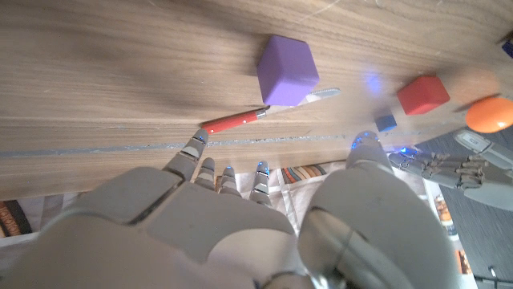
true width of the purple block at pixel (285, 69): 5.5 centimeters
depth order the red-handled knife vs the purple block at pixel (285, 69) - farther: the red-handled knife
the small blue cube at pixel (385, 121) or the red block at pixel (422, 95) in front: the red block
